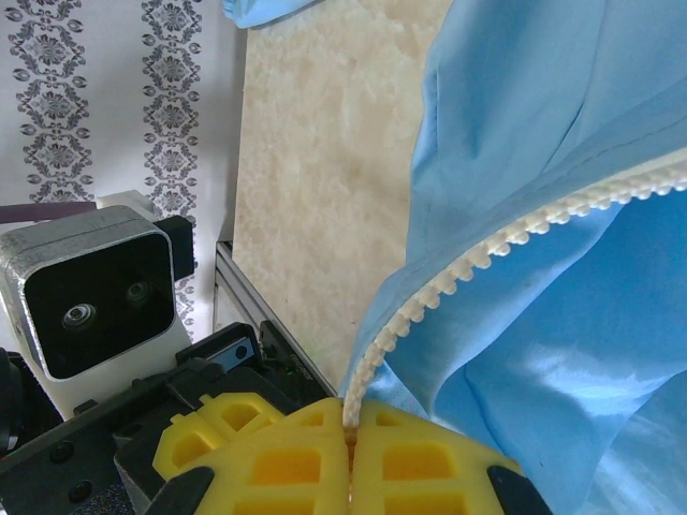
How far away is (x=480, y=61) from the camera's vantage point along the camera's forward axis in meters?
0.20

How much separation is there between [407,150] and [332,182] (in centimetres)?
9.9

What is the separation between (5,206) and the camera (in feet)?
1.67

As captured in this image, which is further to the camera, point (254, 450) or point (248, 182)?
point (248, 182)

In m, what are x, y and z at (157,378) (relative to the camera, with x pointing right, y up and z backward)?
(-0.068, -0.042, -0.153)

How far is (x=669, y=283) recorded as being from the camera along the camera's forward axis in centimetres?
14.9

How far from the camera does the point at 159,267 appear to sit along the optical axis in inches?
5.37

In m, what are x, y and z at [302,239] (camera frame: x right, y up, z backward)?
(-0.041, 0.022, -0.418)

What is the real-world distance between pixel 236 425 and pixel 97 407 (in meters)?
0.05

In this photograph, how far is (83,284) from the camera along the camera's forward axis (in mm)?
118

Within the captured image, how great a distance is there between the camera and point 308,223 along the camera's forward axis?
1.327 feet

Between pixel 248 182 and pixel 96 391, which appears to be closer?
pixel 96 391

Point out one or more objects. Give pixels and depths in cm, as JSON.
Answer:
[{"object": "toothed zipper strip", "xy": [515, 232], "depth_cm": 6.8}]

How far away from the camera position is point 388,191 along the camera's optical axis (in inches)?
11.75

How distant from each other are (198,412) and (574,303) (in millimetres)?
152

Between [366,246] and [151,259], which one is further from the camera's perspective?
[366,246]

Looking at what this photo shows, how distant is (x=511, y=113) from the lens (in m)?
0.20

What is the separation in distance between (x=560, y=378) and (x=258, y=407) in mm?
128
